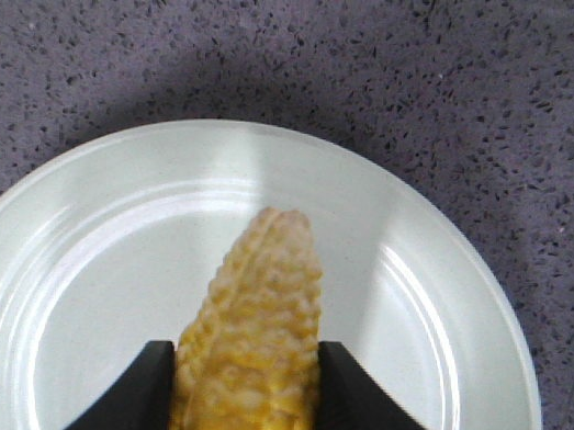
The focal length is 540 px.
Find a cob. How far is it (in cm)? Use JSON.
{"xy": [245, 383], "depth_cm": 10.2}
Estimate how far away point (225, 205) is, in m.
0.17
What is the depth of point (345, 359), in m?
0.11
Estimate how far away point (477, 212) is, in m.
0.18
